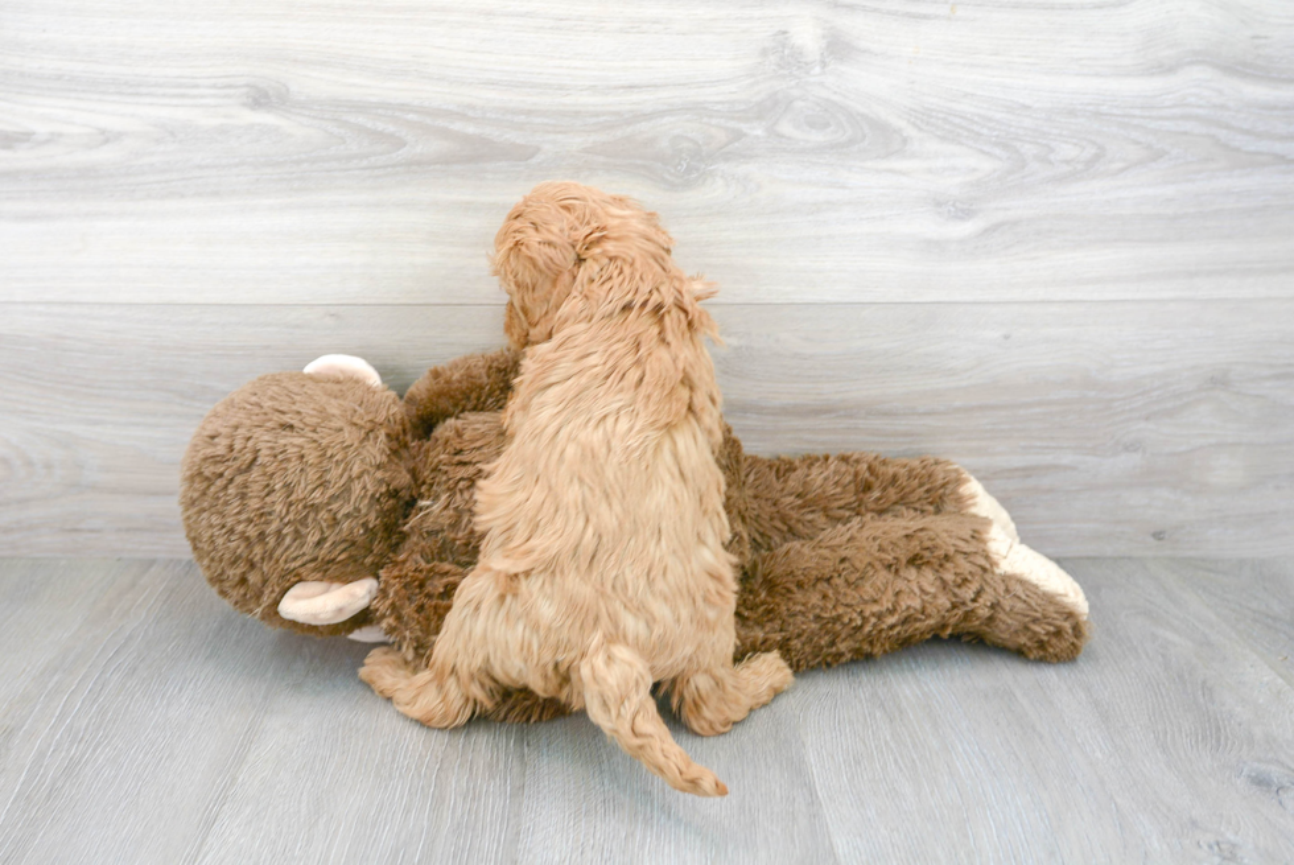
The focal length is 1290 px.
range to the brown plush monkey toy located at (404, 528)	0.661 metres
range to the point at (1228, 292)	0.763 metres
range to the point at (646, 399)	0.598 metres
range to the point at (132, 326)	0.742 metres
